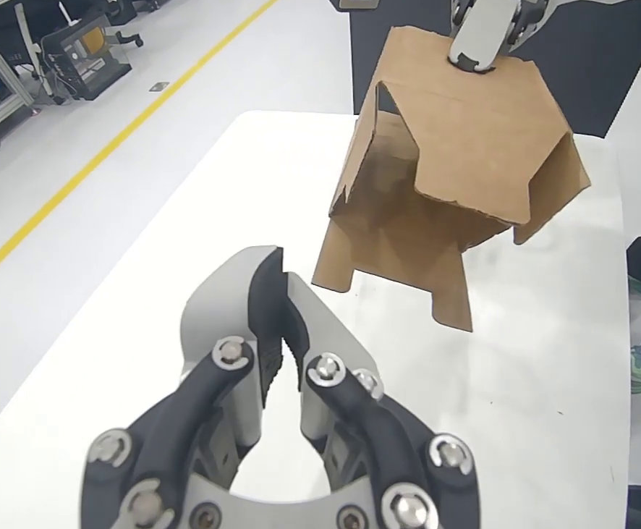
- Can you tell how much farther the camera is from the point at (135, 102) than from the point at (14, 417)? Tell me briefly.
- Just about 6.2 feet.
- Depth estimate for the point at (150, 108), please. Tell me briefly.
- Approximately 7.1 feet.
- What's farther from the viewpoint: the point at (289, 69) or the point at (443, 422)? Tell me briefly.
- The point at (289, 69), I'd say.
